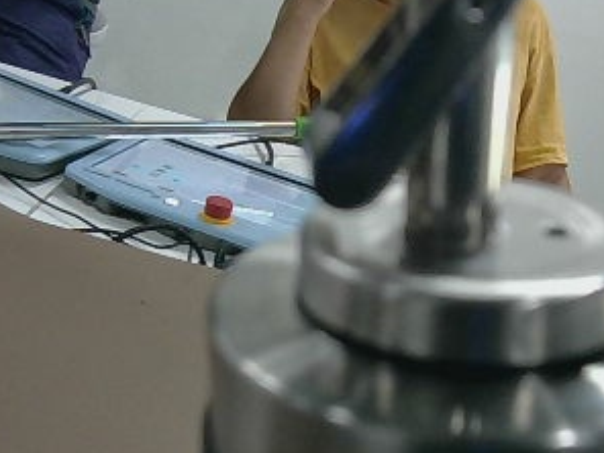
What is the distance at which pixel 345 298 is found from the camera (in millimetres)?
260

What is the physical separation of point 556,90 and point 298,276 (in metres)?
1.44

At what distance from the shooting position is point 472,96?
0.24m

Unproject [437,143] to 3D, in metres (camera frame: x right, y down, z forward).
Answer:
(0.035, -0.021, 0.245)

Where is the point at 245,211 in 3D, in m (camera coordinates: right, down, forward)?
(-0.059, -0.016, 1.008)

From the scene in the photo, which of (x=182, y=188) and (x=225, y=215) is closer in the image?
(x=225, y=215)

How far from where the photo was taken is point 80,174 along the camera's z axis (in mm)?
987

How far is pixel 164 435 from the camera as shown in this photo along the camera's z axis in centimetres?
48.9

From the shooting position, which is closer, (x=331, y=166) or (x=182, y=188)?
(x=331, y=166)

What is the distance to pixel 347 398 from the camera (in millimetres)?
245

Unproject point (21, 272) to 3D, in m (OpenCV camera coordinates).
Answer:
(-0.179, 0.030, 0.611)

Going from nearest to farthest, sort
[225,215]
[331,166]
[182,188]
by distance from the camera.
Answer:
[331,166] → [225,215] → [182,188]

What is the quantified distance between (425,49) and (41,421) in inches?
12.97

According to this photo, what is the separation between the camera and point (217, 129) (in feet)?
3.59

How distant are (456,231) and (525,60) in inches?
56.07

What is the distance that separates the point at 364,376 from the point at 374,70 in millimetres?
80

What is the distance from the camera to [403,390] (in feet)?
0.81

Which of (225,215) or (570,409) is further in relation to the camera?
(225,215)

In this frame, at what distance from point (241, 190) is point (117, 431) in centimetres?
59.8

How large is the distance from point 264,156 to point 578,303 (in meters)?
0.98

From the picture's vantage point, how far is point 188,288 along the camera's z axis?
25.54 inches

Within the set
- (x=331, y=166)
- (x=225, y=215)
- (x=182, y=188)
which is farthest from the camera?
(x=182, y=188)

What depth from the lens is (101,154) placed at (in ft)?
3.46
